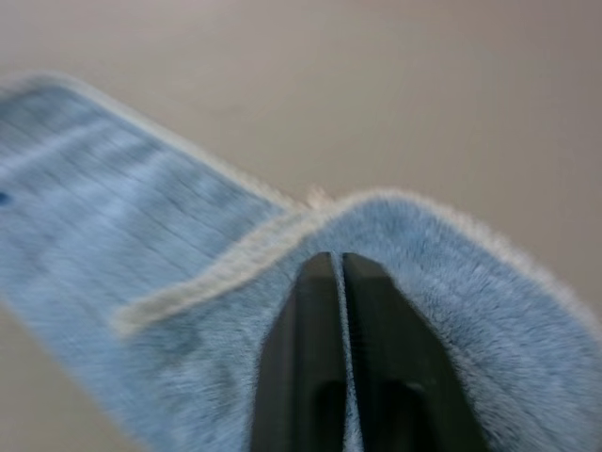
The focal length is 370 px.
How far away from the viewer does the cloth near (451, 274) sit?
10.8 cm.

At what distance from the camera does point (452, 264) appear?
10.9 cm.

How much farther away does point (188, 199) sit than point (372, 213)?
4.8 cm.

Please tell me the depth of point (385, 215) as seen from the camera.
12.2 cm.

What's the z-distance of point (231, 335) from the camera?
10.7 cm.

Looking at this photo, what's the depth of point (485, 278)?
10.5 cm.

